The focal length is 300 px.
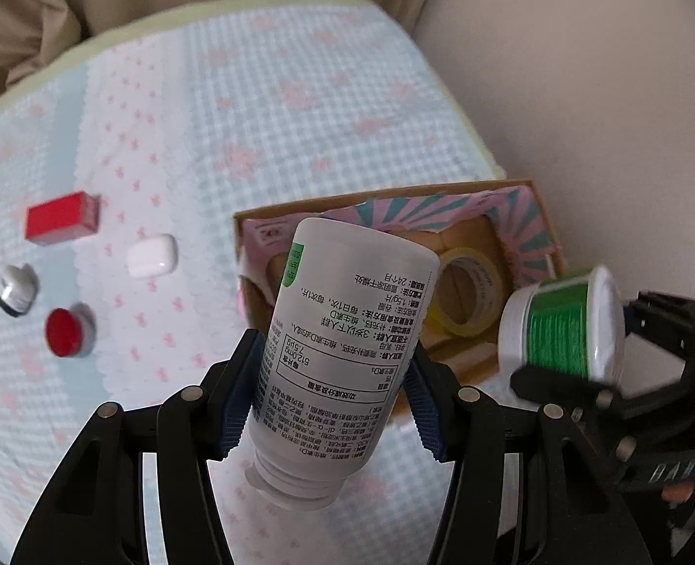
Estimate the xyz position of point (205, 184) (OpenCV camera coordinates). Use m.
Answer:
(-0.156, -0.107, 0.294)

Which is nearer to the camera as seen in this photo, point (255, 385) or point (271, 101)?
point (255, 385)

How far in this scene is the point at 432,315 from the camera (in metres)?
0.29

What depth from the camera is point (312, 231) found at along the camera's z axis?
0.08 meters

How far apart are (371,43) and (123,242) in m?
0.48

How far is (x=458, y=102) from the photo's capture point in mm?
597

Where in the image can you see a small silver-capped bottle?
(16, 289)

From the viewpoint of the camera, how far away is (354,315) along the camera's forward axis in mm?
73

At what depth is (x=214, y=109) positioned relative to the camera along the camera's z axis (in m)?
0.31

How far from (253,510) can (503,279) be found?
0.40 m

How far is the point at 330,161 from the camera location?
330mm

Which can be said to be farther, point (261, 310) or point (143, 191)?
point (143, 191)

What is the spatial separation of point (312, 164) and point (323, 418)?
0.30 m

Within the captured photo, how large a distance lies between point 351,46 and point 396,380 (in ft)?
1.64

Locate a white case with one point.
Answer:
[152, 255]

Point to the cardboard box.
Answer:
(541, 216)

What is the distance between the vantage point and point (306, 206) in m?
0.22

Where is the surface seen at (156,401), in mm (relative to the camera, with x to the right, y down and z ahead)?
(-196, 127, 249)

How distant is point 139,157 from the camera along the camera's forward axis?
27.8 centimetres

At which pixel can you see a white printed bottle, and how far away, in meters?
[346, 333], 0.073 meters

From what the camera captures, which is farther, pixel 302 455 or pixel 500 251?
pixel 500 251

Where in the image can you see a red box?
(63,218)
